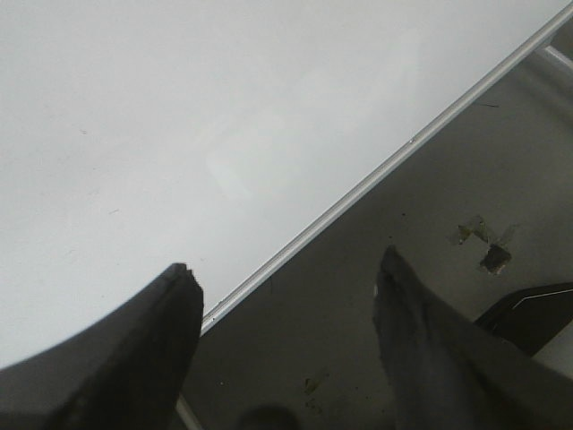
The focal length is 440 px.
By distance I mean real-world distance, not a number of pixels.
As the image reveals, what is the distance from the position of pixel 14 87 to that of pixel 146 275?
0.613 ft

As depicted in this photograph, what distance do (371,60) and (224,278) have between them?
0.831 feet

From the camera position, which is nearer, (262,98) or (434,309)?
(434,309)

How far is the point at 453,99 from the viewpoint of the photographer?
0.482 meters

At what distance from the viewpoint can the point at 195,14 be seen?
0.315 m

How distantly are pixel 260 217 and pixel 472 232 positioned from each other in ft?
2.796

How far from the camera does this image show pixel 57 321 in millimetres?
373

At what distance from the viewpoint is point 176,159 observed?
1.175 feet

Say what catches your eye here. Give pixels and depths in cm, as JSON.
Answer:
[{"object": "whiteboard", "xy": [179, 117], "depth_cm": 34.4}]

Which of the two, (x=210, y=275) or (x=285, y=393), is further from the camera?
(x=285, y=393)

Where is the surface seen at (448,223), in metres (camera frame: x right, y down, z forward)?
(0.415, 0.073, 1.137)

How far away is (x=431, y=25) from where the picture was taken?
42.0 centimetres

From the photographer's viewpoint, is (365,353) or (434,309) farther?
(365,353)

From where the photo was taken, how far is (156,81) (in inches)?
12.69

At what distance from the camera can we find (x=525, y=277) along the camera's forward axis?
41.81 inches

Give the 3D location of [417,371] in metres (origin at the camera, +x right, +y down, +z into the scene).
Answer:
(0.026, 0.036, 0.090)

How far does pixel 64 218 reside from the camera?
0.335 meters

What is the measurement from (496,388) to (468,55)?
0.460 m
